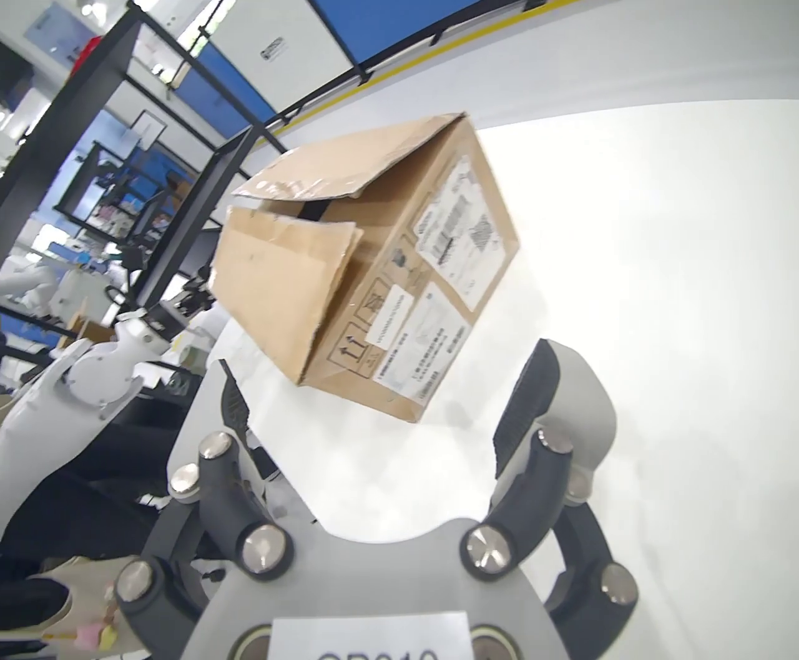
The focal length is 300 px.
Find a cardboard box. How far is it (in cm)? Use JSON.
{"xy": [364, 303], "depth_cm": 22.5}
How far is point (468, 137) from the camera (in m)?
0.232
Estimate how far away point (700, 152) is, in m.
0.265
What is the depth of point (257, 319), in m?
0.274
